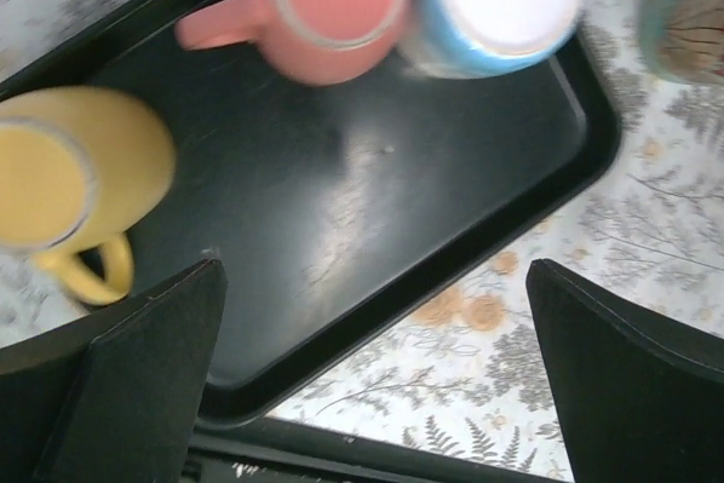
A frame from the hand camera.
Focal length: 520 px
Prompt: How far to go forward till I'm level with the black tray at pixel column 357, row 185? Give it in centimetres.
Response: 14.2 cm

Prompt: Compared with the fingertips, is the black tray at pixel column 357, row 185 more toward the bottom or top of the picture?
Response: top

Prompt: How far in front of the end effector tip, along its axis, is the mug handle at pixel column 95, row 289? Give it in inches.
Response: 2.0 in

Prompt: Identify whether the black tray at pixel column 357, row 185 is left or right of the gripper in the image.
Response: left

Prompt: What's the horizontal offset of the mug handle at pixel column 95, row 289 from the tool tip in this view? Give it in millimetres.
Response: 146 mm to the left

